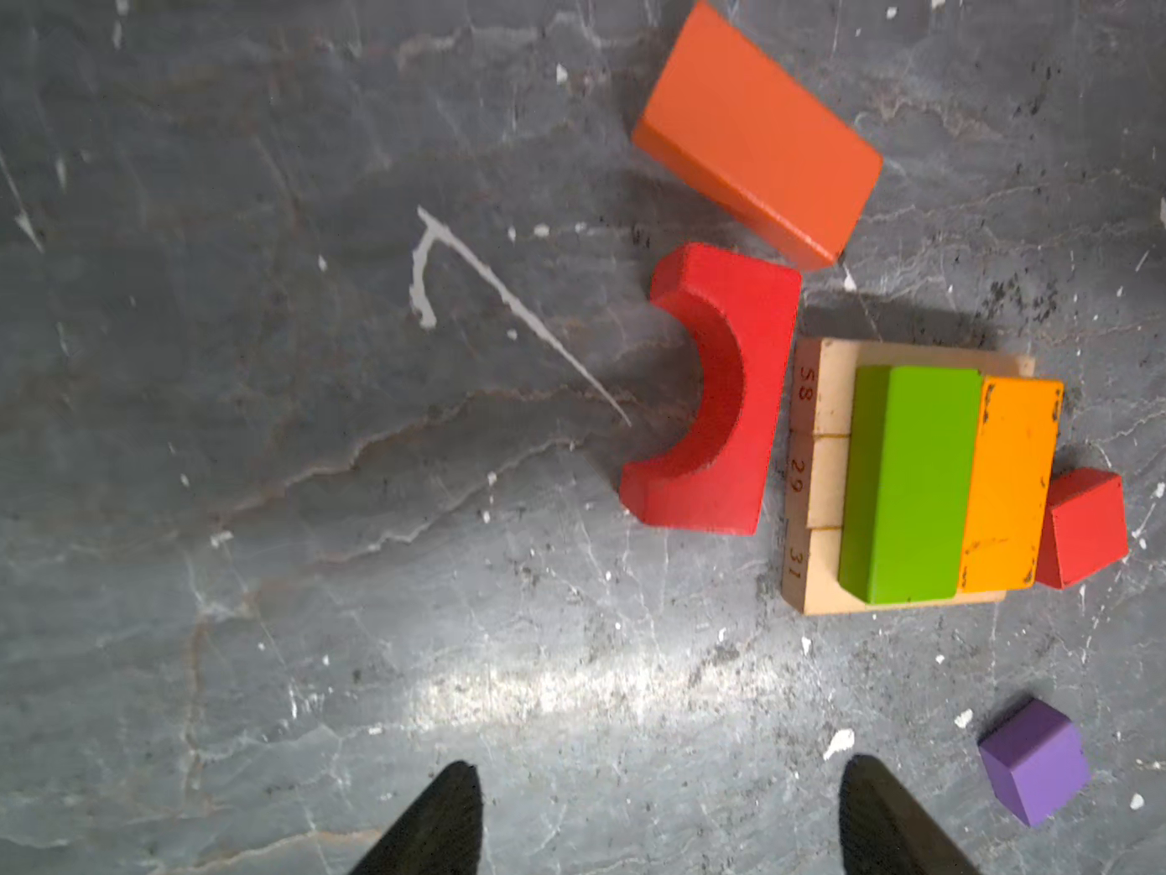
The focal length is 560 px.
1. If a robot mixed up left and right and fetched what it thought was the left one of the red arch and the orange bar at pixel 1010,484 in this image, which would it bring, the orange bar at pixel 1010,484 or the red arch?
the orange bar
2. If each object's y is its pixel distance from the top edge of the image, which is farther from zero, the red arch or the purple cube at pixel 1036,761?
the purple cube
3. An arm moving in from the image's left side grabs the first object it reaches horizontally. Which is it, the red arch or the red cube at pixel 1083,526?
the red arch
4. In a frame centered on the red-orange bar at pixel 755,130 with image x pointing right, is the x coordinate of the red cube at pixel 1083,526 negative or positive?
positive
5. A box must be placed so both the orange bar at pixel 1010,484 and the red-orange bar at pixel 755,130 are to its right in the image. Which one should it sit just beside, the orange bar at pixel 1010,484 or the red-orange bar at pixel 755,130?
the red-orange bar
